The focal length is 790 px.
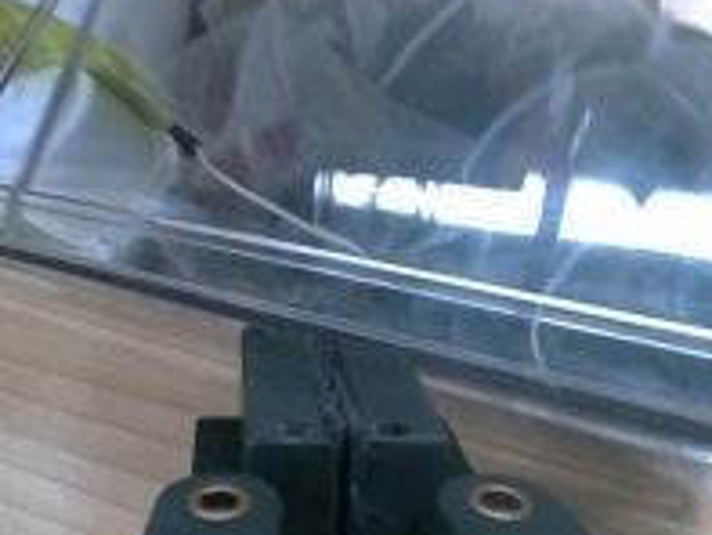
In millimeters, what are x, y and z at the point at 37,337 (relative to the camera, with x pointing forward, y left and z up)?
(222, 95, -21)

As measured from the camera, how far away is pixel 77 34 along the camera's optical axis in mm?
163

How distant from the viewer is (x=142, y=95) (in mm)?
177

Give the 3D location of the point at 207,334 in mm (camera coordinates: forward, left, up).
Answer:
(216, 42, -19)

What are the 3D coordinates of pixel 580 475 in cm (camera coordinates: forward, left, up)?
(17.7, -4.8, -4.6)

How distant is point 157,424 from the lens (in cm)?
19.5

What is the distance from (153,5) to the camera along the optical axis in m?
0.174

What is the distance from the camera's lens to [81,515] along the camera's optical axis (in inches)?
7.02

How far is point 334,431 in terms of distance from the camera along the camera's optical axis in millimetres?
82

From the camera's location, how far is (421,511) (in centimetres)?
7.7

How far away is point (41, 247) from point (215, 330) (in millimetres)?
83

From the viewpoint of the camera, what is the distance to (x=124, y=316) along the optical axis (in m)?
0.224

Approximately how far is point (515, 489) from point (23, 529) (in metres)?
0.144

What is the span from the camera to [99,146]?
17.4cm
